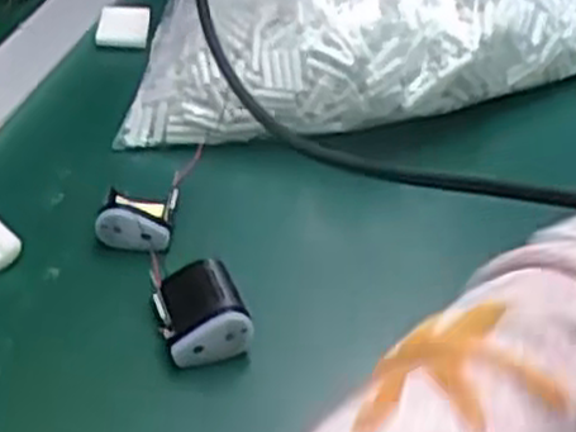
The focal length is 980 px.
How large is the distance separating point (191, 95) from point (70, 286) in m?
0.138

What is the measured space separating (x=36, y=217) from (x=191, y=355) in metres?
0.128

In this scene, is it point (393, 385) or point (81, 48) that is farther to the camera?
point (81, 48)

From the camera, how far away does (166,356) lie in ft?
1.363

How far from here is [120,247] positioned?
474mm

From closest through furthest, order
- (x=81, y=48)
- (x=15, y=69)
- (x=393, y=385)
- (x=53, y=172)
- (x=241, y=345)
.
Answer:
(x=393, y=385), (x=241, y=345), (x=53, y=172), (x=81, y=48), (x=15, y=69)

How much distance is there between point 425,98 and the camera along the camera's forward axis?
537mm

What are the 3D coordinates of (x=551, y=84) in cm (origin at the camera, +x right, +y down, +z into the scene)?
(15.4, -7.8, 59.5)

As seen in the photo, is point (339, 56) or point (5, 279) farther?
point (339, 56)

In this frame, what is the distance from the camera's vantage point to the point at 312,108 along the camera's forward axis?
0.528 meters

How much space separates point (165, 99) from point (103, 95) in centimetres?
7.0

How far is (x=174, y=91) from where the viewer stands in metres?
0.546

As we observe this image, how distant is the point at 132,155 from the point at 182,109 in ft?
0.127

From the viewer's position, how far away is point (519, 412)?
0.240 metres

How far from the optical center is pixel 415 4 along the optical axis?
531mm

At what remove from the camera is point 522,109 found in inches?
22.97

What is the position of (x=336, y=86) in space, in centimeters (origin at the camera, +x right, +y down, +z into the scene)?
(2.5, -6.9, 52.4)

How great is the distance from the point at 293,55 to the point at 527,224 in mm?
221

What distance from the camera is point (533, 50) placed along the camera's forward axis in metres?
0.566

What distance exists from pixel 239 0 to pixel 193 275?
0.706 ft

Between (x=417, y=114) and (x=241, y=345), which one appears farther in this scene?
(x=417, y=114)

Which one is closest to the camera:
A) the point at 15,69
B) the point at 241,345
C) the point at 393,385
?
the point at 393,385

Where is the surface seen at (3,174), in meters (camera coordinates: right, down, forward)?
(-0.153, -0.022, 0.513)
